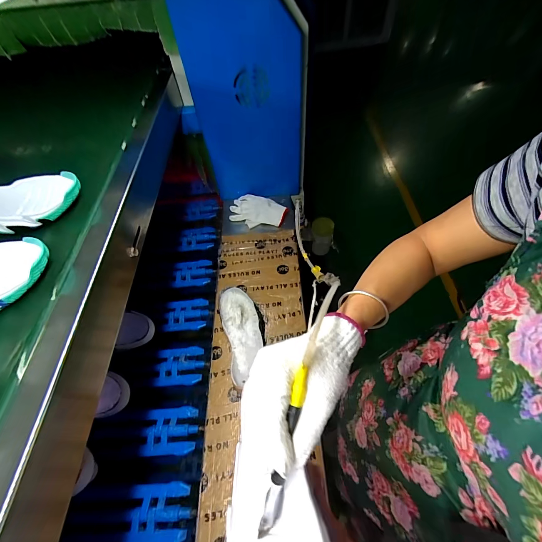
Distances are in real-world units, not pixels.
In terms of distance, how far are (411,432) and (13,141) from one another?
1236 mm

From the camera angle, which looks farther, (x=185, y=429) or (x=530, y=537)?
(x=185, y=429)

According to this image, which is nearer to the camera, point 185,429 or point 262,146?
point 185,429

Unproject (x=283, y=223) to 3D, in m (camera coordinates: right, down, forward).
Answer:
(0.042, -0.155, 0.910)

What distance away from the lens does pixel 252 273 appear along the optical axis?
803mm

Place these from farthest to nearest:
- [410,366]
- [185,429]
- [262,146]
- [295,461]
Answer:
1. [262,146]
2. [185,429]
3. [410,366]
4. [295,461]

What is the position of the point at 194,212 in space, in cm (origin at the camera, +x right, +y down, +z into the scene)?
(-28.6, -21.9, 103.4)

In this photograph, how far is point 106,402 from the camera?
0.526 m

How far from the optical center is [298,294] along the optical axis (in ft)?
2.469

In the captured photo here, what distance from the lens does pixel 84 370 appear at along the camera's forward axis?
64.1 centimetres

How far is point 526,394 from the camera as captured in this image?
0.178 metres

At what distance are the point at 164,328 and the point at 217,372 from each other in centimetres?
21.8

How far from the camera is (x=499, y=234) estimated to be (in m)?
0.273

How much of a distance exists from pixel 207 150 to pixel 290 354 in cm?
79.1

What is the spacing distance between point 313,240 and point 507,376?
2.561 feet

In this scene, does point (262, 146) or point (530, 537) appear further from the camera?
point (262, 146)

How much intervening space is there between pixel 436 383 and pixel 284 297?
44.1cm

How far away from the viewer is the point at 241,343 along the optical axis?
0.652m

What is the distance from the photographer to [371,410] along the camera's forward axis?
0.437 m

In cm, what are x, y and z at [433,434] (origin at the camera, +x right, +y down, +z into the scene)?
(19.1, 19.3, 32.6)

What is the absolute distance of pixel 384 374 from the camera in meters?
0.450

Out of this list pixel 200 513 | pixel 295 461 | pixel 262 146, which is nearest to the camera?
pixel 295 461

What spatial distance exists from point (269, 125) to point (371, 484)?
91.0cm
